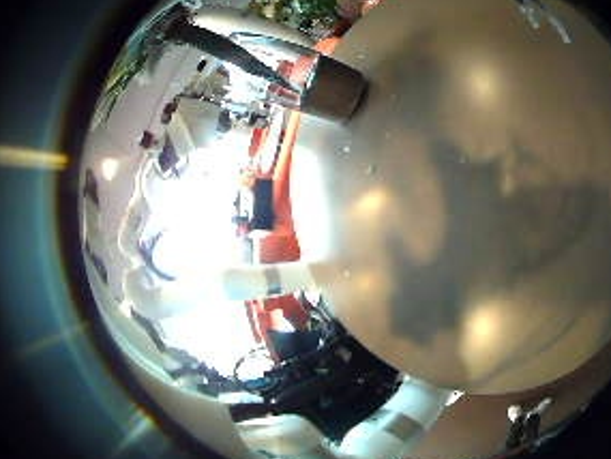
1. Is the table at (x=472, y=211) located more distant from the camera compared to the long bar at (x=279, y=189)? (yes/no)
No.
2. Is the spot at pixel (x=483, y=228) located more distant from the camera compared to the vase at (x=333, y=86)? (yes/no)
No.
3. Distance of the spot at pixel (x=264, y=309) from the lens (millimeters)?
Around 1889 mm.
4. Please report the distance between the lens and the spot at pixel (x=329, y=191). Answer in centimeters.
Around 32.0 cm.
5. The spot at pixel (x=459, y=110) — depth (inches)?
Around 3.3 in.
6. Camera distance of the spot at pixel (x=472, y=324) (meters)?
Around 0.096 m.
